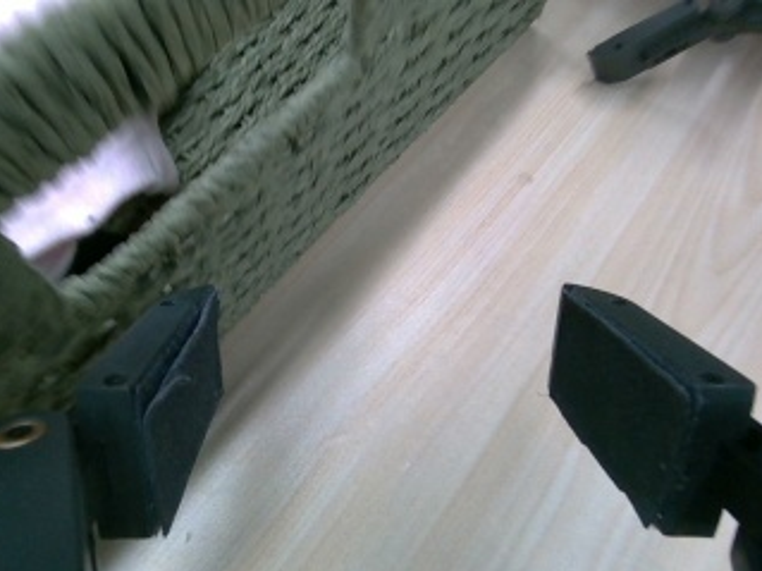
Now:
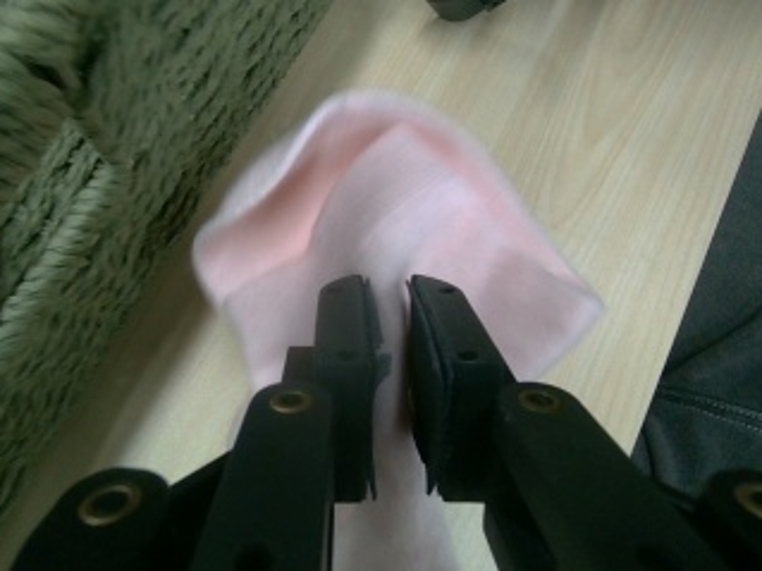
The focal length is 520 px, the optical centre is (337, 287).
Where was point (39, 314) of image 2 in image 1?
[259, 163]
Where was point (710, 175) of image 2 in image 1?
out of view
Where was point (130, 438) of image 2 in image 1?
[261, 390]
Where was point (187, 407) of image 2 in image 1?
[324, 372]
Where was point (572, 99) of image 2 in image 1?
[729, 160]
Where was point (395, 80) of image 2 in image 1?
[552, 121]
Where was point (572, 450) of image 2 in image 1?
on the gripper
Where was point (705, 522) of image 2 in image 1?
on the gripper
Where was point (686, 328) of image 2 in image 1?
out of view
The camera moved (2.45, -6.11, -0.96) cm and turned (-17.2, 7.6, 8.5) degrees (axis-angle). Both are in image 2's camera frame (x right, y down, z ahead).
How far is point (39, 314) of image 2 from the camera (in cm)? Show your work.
In image 1: (259, 163)
Lens distortion: small
Corrected for the turn = (259, 163) rotated by (17.2, -7.6, -8.5) degrees = (138, -7)
Parallax in y = -7 - 314 = -321 px
Pixels from centre = -7 - 287 = -294 px
Depth = (focal length · move down - pixels from centre · move ahead) / parallax = (520 · (-6.11) - (-294) · (-0.96)) / (-321) = (-3177.2 - 282.24) / (-321) = -3459.44 / (-321) = 10.8 cm
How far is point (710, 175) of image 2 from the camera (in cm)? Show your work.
In image 1: out of view, so can't triangulate
Estimated depth ≈ 22.8 cm
